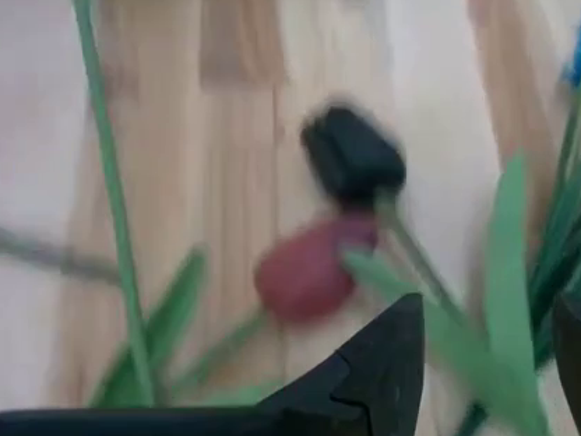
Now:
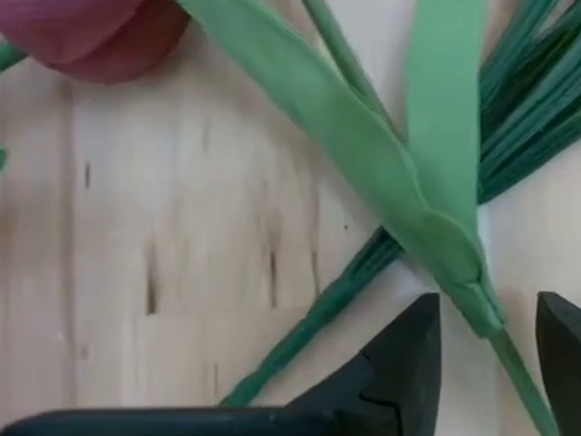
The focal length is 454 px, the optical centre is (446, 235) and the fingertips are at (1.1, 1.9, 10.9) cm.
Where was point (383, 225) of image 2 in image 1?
[475, 400]
